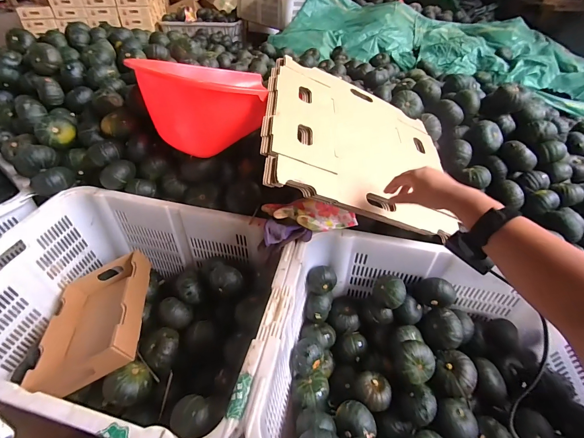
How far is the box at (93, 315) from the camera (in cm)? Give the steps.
Opposite edges: (133, 251), (65, 397)
Real size: about 42.1 cm
Size in the image = sqrt((133 - 65)^2 + (397 - 251)^2) = 161 px
Focal length: about 300 px
Distance = focal length * real size / size in the image = 300 * 42.1 / 161 = 78.4 cm
